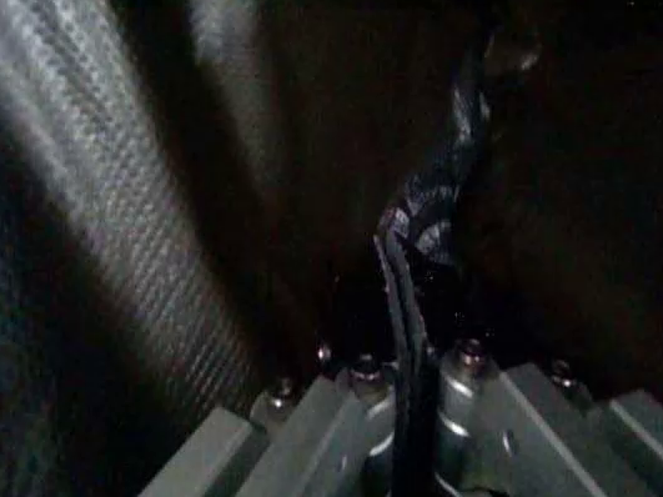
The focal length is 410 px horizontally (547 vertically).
Tell which is farther away: the spot at <149, 155> or the spot at <456, 86>. -> In this photo, of the spot at <149, 155> and the spot at <456, 86>, the more distant one is the spot at <456, 86>.
Find the distance between the spot at <416, 83> and the camera. Give it in mm. -> In this image, the depth of the spot at <416, 83> is roughly 155 mm.
the depth at the spot at <146, 151>? Give it in mm. -> Looking through the camera, the spot at <146, 151> is about 125 mm away.
